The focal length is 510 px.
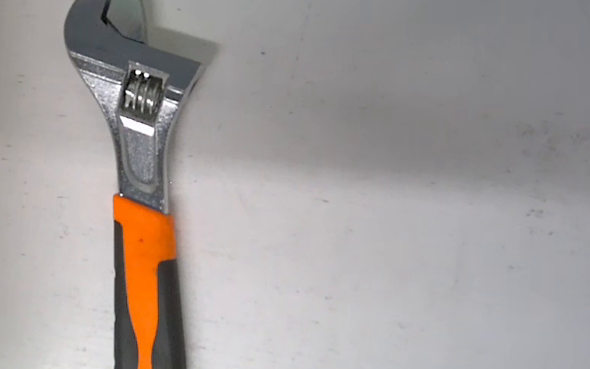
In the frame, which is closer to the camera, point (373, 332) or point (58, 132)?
point (58, 132)

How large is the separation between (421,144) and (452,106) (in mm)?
17

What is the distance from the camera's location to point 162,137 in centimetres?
18.7

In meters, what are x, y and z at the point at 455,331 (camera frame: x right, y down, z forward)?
(0.054, 0.049, 0.220)

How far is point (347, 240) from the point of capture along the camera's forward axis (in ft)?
0.691

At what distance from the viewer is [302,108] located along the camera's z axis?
20.4 centimetres

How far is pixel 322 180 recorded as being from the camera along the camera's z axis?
0.207 m

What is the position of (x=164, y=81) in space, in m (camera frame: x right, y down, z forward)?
(-0.048, -0.036, 0.183)

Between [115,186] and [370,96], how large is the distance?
4.06 inches

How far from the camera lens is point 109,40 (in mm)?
178

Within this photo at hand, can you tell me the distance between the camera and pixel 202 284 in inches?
7.98

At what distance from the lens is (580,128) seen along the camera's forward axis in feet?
0.726

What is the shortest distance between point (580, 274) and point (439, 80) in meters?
0.081

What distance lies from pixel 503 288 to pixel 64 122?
17.5 cm

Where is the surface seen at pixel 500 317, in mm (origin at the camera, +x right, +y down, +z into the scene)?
(70, 44, 222)

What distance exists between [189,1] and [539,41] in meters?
0.128

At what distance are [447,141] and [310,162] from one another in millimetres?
50

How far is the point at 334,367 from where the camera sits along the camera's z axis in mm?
214

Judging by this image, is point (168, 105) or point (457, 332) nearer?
point (168, 105)

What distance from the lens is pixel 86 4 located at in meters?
0.177

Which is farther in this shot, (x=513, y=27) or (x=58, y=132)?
(x=513, y=27)
